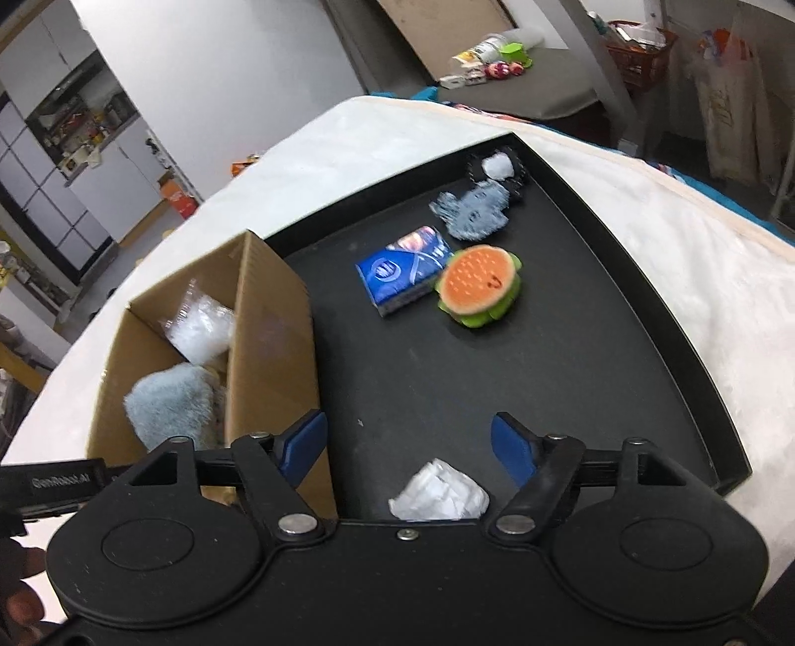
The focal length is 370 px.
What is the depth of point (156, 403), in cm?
18.4
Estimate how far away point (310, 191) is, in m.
0.43
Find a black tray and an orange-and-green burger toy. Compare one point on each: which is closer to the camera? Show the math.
Black tray: at (641, 282), depth ≈ 18.7 cm
Orange-and-green burger toy: at (479, 286), depth ≈ 22.0 cm
Depths: 18.7 < 22.0
Closer to the camera: black tray
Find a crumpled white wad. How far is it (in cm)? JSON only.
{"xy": [439, 495], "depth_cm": 16.5}
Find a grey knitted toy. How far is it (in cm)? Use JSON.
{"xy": [474, 211], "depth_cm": 26.9}
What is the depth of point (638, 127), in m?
0.47
